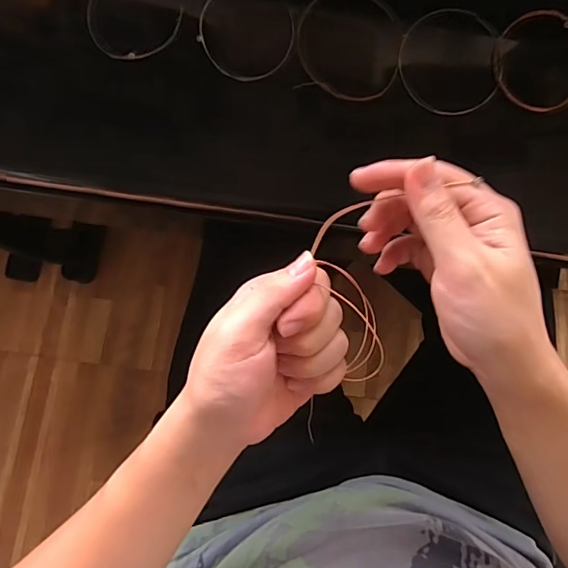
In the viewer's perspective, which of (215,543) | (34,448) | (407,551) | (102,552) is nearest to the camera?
(102,552)

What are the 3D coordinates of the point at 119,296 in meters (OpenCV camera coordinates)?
(-0.379, 0.023, 1.141)

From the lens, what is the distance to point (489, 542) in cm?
38.0

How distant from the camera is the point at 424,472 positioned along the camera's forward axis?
444mm

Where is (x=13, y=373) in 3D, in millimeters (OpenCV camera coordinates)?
(-584, 193, 1090)

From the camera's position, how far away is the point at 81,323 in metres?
1.105

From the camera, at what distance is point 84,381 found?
3.612ft

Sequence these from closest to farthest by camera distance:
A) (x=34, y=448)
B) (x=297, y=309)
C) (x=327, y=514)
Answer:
(x=297, y=309) < (x=327, y=514) < (x=34, y=448)

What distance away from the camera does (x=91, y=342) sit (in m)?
1.109

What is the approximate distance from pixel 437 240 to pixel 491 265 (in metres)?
0.027

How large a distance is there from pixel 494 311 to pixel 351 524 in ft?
0.736

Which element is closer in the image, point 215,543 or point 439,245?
point 439,245

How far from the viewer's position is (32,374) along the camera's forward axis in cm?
109.2

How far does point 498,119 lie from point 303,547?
0.500 m

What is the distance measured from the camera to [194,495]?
0.919 feet

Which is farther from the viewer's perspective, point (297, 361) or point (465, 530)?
point (465, 530)

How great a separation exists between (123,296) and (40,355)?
0.701 feet

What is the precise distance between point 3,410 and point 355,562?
3.320 feet

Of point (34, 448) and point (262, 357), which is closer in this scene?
point (262, 357)

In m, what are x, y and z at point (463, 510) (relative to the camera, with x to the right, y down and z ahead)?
(0.169, 0.208, 0.408)

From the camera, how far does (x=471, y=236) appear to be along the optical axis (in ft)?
0.677

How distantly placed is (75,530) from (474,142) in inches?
22.31

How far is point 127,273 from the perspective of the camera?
1147 millimetres
